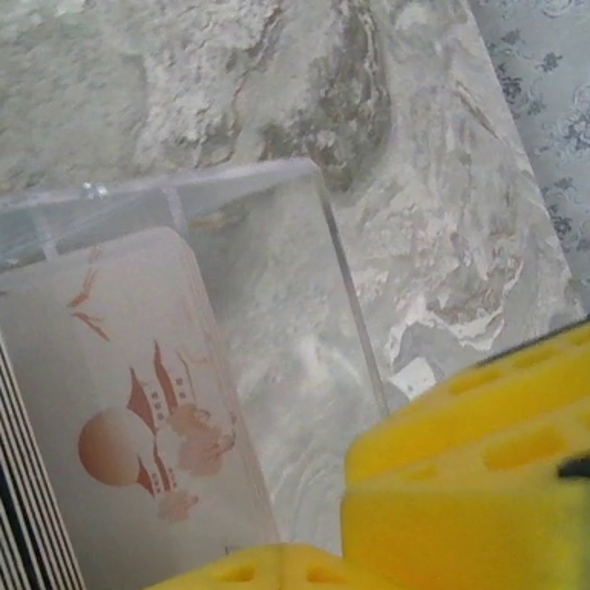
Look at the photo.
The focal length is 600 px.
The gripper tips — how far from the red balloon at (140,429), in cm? about 7.2 cm
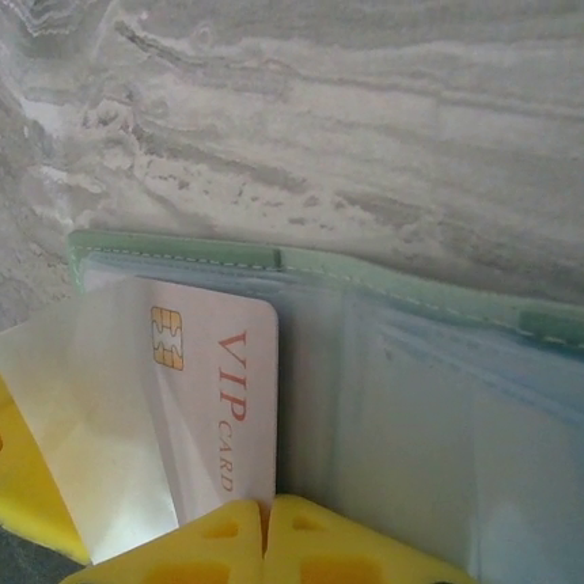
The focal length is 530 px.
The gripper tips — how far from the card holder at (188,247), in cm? about 5.5 cm
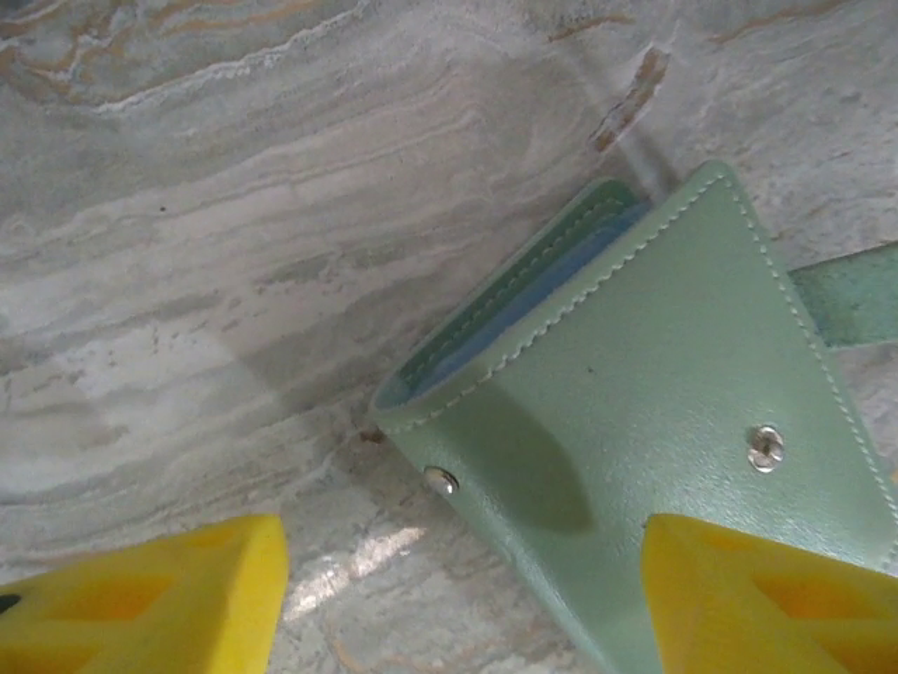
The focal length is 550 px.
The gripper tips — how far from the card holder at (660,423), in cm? about 4.2 cm
